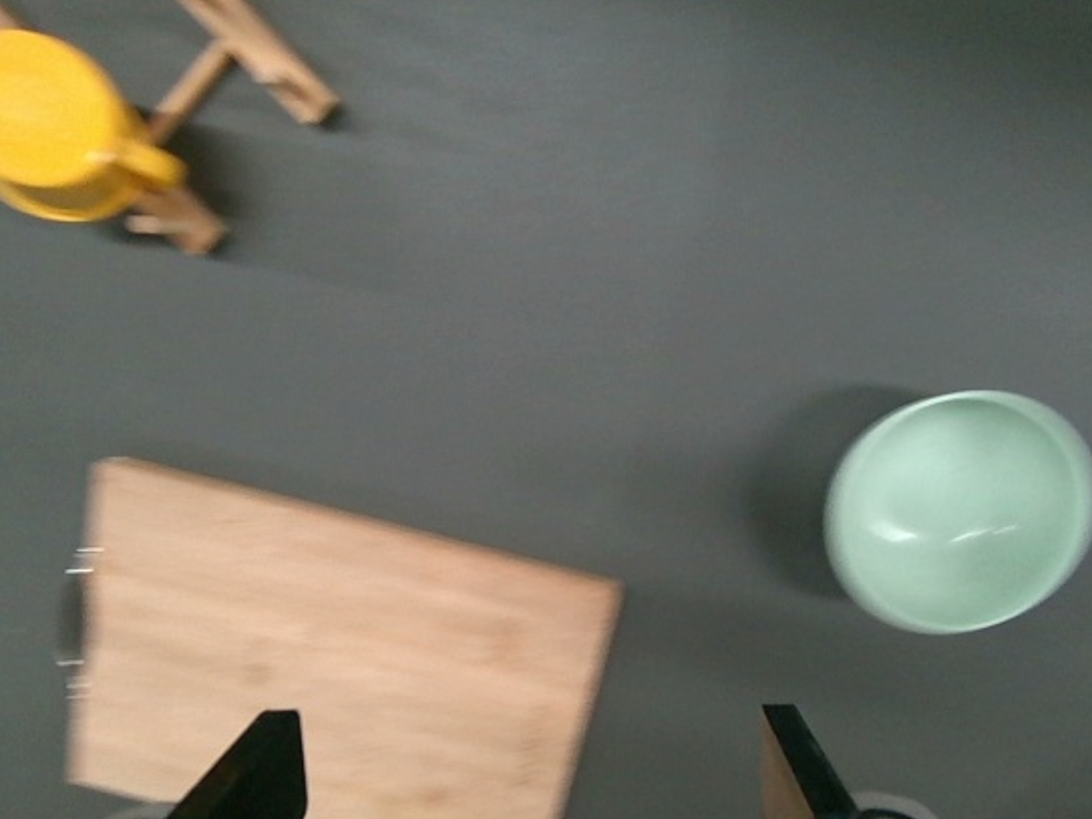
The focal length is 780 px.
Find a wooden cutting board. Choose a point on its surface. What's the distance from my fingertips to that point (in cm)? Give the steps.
Where the fingertips would meet: pixel (534, 758), depth ~ 16.4 cm
Wooden cutting board: pixel (437, 661), depth ~ 50.1 cm
Forward = object depth - fingertip depth = 50.1 - 16.4 = 33.7 cm
Right of the fingertips ~ -8.3 cm
Down from the fingertips ~ 6.5 cm
Total distance = sqrt(forward**2 + right**2 + down**2) = sqrt(33.7**2 + (-8.3)**2 + 6.5**2) = 35.3 cm
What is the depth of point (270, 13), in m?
0.427
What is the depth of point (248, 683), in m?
0.515
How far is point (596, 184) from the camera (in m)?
0.440
